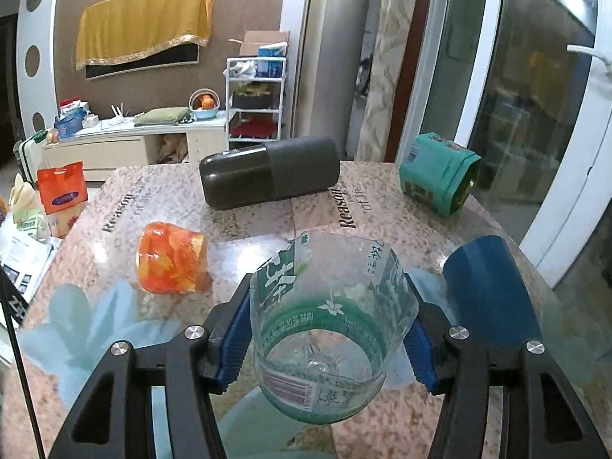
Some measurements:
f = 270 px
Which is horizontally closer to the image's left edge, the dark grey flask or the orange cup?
the orange cup
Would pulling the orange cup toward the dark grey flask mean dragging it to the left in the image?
no
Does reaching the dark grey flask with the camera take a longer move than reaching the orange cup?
yes
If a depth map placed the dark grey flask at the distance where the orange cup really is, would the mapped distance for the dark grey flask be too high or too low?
too low
